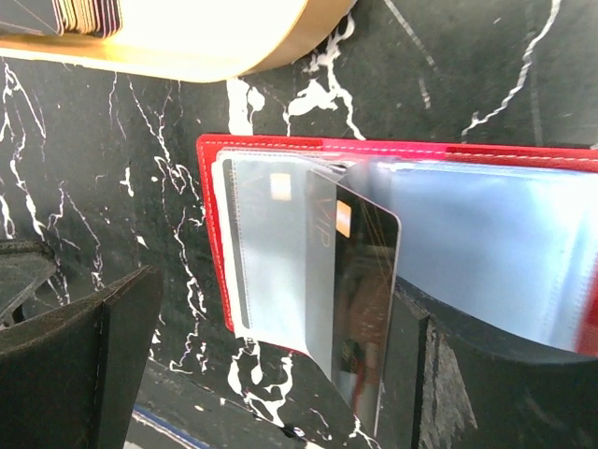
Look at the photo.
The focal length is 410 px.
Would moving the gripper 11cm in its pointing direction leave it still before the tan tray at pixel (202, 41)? No
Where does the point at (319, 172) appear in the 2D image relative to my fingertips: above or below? Above
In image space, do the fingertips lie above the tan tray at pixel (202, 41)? No
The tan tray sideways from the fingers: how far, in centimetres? left: 2.3
